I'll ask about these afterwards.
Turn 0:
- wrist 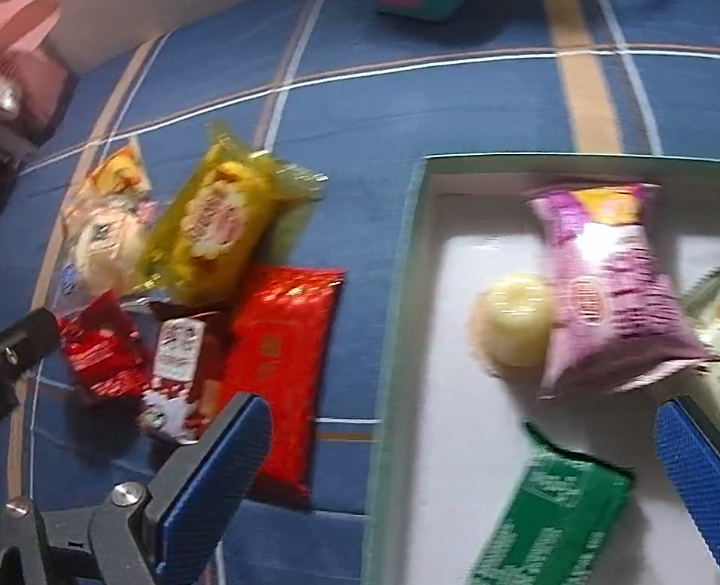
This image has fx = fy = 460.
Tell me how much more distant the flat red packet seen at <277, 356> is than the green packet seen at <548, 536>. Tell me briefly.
My estimate is 8.5 cm.
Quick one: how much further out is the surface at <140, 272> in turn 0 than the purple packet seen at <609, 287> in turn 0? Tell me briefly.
The surface at <140, 272> in turn 0 sits 9.3 cm further back.
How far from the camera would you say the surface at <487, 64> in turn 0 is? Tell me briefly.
Looks like 26.2 cm.
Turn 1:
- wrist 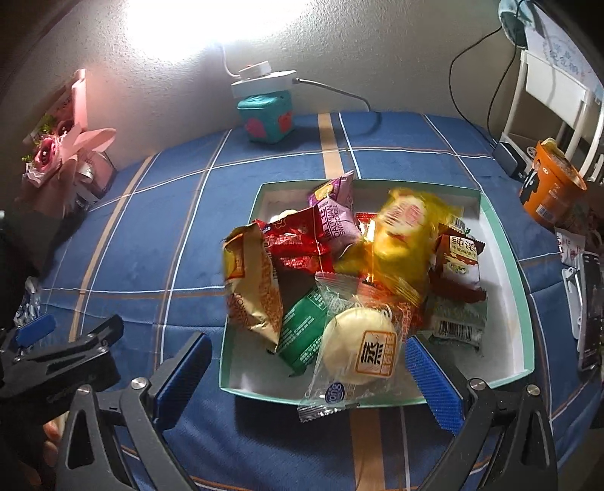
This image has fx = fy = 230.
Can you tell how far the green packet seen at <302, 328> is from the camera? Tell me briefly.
Close to 17.9 cm.
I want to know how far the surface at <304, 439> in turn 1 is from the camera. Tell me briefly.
Roughly 15.4 cm from the viewpoint.
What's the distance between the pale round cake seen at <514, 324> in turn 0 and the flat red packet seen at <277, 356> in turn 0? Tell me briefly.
~11.7 cm
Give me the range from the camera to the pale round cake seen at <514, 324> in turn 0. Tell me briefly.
16.7 cm.
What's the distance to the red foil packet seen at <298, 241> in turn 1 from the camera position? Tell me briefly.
19.8 cm from the camera.
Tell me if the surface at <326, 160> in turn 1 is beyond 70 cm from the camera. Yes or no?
No.
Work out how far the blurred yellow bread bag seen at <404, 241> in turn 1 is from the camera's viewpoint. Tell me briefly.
Its depth is about 15.4 cm.
